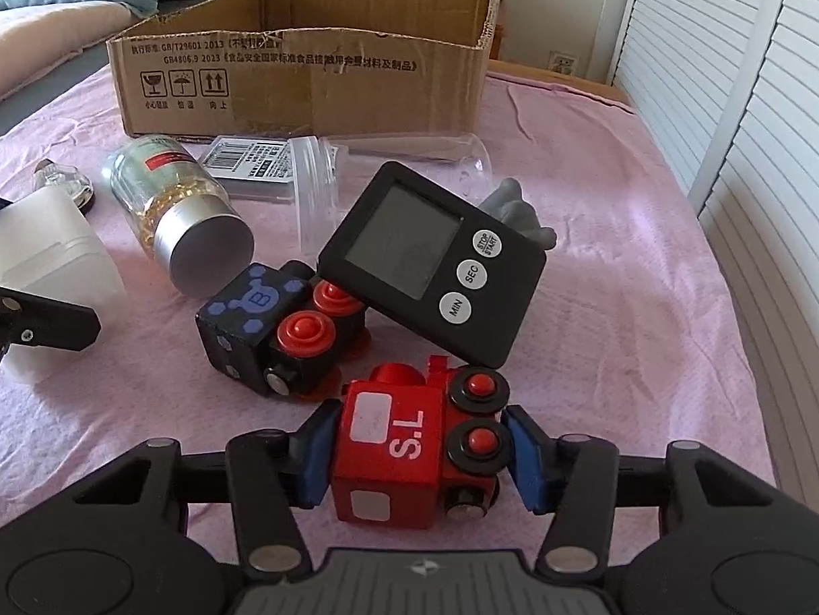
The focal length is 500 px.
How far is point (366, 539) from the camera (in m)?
0.138
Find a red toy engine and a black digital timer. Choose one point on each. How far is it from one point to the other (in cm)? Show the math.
Red toy engine: at (418, 452), depth: about 11.9 cm
Black digital timer: at (432, 273), depth: about 16.4 cm
Difference in the image plane: about 4.6 cm
Depth difference = 16.4 - 11.9 = 4.5 cm
Total distance = sqrt(difference in the image plane^2 + depth difference^2) = sqrt(4.6^2 + 4.5^2) = 6.4 cm
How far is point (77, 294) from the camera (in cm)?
16.1
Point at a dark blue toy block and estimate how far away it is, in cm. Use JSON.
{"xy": [270, 327], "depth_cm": 16.1}
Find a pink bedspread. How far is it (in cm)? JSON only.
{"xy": [610, 239], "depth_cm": 26.4}
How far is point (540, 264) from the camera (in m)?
0.172
